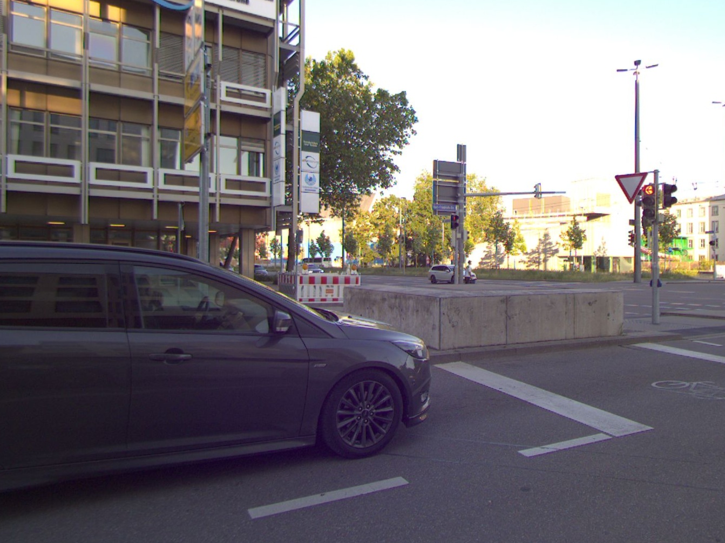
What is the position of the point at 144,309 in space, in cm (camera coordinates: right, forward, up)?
(-177, 462, -30)

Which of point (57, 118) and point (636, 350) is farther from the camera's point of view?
point (57, 118)

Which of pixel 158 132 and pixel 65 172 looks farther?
pixel 158 132

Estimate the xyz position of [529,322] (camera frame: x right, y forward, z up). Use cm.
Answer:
(268, 830, -79)

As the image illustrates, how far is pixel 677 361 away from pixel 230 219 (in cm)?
2178

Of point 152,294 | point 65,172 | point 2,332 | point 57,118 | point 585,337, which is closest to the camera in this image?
point 2,332

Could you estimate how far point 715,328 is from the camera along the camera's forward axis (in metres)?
10.0

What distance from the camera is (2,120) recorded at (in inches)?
820

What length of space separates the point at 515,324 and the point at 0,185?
2034 centimetres

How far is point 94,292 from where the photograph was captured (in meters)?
3.31

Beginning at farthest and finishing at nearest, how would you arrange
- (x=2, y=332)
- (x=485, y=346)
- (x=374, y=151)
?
(x=374, y=151) → (x=485, y=346) → (x=2, y=332)

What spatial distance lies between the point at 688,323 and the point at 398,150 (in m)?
25.7

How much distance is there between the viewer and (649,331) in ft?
29.6

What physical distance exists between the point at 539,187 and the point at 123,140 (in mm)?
22713

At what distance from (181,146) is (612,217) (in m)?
77.3

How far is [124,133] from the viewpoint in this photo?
26875mm

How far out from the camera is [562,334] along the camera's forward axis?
8.60 meters

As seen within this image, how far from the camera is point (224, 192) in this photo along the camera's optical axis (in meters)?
25.5

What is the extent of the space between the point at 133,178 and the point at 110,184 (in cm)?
124

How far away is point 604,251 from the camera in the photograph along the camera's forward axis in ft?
244

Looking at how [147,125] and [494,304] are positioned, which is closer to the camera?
[494,304]

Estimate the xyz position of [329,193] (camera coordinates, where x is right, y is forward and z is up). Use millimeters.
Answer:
(-2741, 46908, 6538)

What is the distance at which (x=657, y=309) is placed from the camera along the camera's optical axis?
14.6 meters
